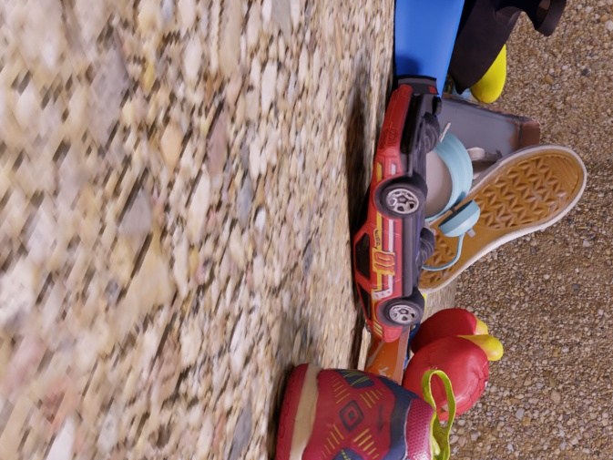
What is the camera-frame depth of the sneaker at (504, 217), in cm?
89.1
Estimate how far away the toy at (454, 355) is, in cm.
112.1
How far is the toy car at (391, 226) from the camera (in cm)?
59.0
